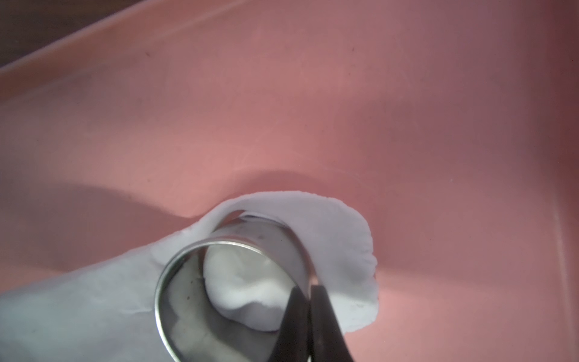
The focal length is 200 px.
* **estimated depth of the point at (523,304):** 111 mm
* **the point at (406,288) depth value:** 119 mm
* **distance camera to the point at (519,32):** 96 mm
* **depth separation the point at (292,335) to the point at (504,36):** 31 mm
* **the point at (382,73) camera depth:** 105 mm
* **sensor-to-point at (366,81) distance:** 106 mm
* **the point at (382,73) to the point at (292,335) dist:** 116 mm
